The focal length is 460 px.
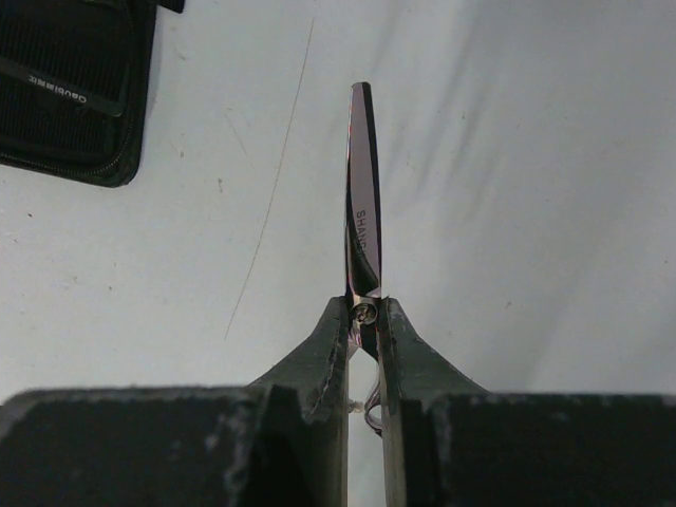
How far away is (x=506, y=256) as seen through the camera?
0.260 meters

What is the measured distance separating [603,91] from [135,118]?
25.1 centimetres

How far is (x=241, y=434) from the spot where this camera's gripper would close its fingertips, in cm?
11.7

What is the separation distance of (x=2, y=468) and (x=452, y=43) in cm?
25.3

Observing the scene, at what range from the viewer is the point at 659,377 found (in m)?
0.272

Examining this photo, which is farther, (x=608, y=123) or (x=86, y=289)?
(x=86, y=289)

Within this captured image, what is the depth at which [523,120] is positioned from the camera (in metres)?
0.242

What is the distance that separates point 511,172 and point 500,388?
13.5cm

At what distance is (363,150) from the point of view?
11.0 centimetres

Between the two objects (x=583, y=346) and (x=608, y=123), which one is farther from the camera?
(x=583, y=346)

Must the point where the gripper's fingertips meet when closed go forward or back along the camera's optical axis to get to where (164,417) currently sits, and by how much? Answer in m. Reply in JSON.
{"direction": "back", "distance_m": 0.115}

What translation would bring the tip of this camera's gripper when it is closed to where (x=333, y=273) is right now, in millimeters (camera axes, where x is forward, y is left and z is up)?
(120, 12, 6)

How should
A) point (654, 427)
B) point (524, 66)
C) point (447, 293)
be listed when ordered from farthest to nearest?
point (447, 293)
point (524, 66)
point (654, 427)

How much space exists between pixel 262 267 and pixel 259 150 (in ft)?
0.221

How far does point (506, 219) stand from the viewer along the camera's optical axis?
0.255 metres

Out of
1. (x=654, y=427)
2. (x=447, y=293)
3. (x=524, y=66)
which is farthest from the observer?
(x=447, y=293)

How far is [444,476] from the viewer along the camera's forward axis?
0.100ft

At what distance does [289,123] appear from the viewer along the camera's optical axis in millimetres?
251

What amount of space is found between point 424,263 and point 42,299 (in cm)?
23.1

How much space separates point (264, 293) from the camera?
275 millimetres

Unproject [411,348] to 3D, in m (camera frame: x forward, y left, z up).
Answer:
(0.098, -0.016, -0.021)

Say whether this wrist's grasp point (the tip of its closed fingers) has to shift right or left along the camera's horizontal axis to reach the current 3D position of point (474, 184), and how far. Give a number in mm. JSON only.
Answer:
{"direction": "right", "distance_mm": 68}

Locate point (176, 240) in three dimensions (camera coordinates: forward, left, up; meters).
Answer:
(0.270, 0.093, 0.008)

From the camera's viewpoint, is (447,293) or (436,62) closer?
(436,62)

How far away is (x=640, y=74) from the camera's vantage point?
0.233m

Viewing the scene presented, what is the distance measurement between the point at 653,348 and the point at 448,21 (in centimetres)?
23.0

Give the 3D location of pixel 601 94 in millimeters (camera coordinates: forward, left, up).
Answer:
(236, -143, 87)
